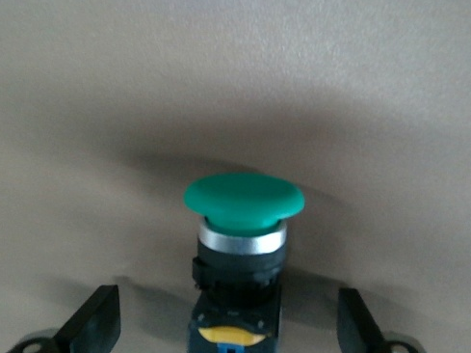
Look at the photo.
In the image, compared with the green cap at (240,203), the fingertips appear lower.
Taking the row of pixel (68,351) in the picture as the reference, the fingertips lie above it.
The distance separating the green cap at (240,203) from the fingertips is 6.9cm.
